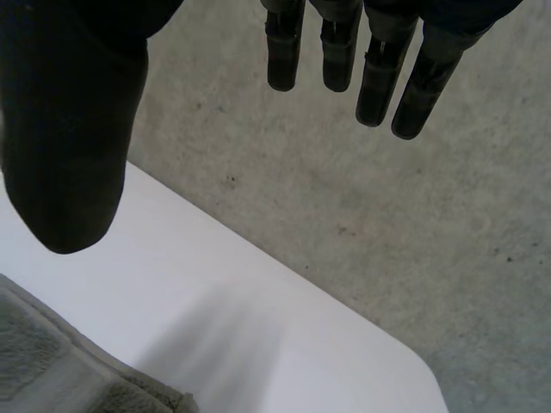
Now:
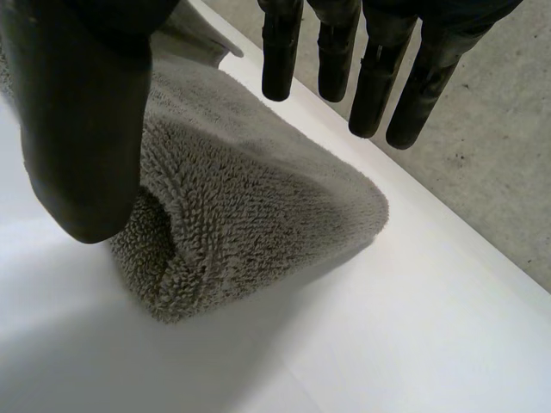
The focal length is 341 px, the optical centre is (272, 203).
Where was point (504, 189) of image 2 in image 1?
[273, 205]
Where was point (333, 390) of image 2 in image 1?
out of view
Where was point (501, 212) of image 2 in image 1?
[276, 227]
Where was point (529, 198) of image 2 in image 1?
[293, 210]
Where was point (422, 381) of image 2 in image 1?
out of view
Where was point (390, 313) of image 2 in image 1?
out of view
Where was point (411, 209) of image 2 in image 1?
[164, 251]
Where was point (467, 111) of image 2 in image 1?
[227, 133]
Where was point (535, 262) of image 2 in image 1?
[311, 267]
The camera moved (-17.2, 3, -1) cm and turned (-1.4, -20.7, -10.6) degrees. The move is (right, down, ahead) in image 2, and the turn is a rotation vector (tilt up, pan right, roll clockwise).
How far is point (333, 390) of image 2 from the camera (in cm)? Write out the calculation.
Match in image 1: out of view, so can't triangulate
Estimated depth ≈ 15.3 cm
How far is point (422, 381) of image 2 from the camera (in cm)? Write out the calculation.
Match in image 1: out of view, so can't triangulate
Estimated depth ≈ 19.0 cm
